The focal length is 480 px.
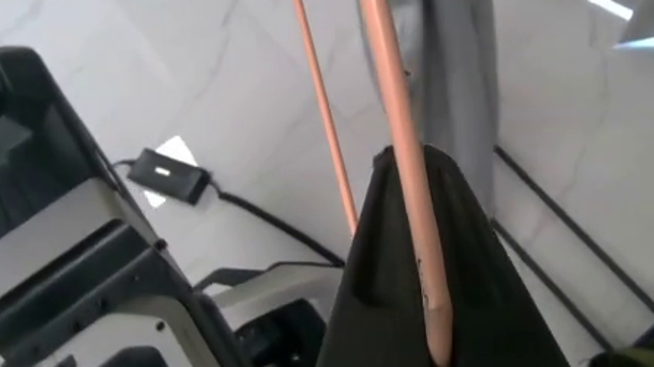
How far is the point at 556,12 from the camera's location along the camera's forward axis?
1.34 meters

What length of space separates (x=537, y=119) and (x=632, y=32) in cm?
37.8

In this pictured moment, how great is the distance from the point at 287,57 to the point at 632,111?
3.228ft

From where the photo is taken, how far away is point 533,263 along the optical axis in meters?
1.09

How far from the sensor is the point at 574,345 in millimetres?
998

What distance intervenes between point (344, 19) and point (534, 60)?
588mm

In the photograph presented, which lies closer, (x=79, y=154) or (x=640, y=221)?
(x=79, y=154)

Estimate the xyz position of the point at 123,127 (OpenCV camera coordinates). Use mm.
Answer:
(-587, -164, 1424)

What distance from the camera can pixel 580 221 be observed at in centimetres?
110.0

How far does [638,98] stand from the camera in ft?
3.89

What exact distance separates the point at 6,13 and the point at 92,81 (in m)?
0.50

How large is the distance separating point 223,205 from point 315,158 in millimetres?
271

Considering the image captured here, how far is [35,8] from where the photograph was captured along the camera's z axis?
1680mm

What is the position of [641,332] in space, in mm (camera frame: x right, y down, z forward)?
(692, 330, 974)

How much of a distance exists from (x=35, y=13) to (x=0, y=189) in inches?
59.64

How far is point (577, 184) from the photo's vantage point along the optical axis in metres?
1.14

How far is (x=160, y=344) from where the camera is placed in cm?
37.8

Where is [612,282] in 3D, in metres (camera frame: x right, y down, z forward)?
(0.659, 0.231, 1.029)

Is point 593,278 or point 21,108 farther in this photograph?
point 593,278

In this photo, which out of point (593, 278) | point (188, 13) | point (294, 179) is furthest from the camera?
point (188, 13)

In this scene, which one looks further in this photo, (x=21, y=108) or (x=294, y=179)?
(x=294, y=179)

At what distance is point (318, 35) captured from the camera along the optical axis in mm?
1428

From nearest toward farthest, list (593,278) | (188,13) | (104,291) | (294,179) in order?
(104,291) < (593,278) < (294,179) < (188,13)
